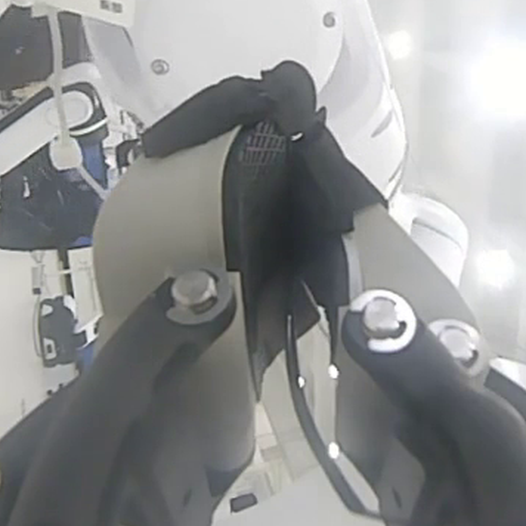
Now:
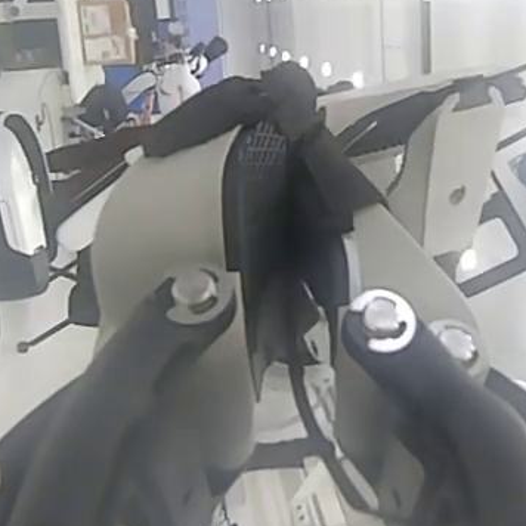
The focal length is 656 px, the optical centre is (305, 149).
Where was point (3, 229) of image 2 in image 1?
out of view
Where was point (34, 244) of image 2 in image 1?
out of view
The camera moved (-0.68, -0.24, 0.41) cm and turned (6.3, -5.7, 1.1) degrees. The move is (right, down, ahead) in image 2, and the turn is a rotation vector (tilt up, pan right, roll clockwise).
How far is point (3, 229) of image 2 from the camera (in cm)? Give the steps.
Match in image 1: out of view, so can't triangulate
Estimated depth ~ 201.7 cm
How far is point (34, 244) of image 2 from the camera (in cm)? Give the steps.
Match in image 1: out of view, so can't triangulate
Estimated depth ~ 215.2 cm
